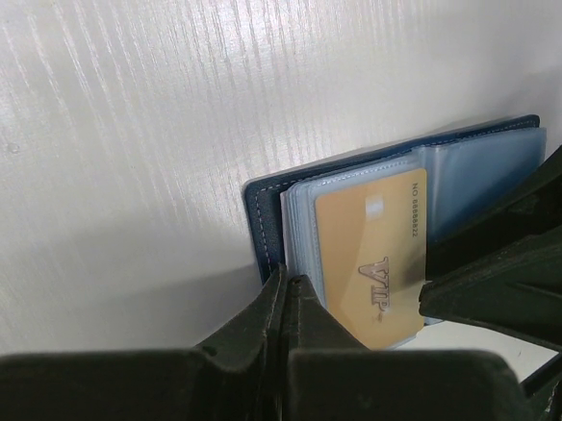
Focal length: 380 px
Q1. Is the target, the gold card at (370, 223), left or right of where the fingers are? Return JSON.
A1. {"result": "right"}

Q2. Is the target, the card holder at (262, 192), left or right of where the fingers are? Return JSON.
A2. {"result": "left"}

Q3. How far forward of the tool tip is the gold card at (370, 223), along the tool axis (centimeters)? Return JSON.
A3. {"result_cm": 2.1}

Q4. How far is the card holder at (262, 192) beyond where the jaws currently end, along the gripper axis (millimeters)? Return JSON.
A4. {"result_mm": 19}

